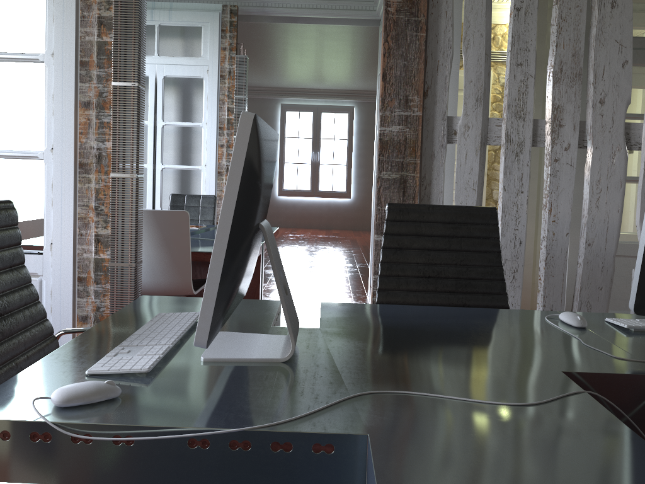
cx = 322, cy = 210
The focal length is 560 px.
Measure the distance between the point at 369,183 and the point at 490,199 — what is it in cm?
628

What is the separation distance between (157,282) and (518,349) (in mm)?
2127

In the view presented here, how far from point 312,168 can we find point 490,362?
35.8ft

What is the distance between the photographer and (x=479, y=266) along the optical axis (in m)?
2.06

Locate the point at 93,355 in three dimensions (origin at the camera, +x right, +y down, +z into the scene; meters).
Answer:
(-0.46, 0.29, 1.13)

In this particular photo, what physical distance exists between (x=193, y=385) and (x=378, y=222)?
1494 millimetres

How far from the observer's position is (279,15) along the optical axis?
5.80m

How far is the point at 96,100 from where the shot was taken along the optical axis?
96.7 inches

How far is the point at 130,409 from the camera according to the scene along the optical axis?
34.6 inches

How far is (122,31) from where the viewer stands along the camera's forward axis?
242cm

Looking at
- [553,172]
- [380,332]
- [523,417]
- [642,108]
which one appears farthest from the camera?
[642,108]

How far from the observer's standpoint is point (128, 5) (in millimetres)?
2406

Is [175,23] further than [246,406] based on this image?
Yes

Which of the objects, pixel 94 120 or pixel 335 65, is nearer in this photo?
pixel 94 120

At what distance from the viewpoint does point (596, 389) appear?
113 centimetres

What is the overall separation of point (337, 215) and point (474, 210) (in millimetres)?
10105

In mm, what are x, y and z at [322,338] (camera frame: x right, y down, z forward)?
(-1, 298, 1307)

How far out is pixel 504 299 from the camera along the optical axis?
6.64 feet

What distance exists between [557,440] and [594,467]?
0.26ft

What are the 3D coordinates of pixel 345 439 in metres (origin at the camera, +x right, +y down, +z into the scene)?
(0.03, 0.34, 0.82)

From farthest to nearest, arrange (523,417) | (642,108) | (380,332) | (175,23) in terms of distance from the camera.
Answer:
(642,108), (175,23), (380,332), (523,417)

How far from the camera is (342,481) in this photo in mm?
825

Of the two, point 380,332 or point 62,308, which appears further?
point 62,308
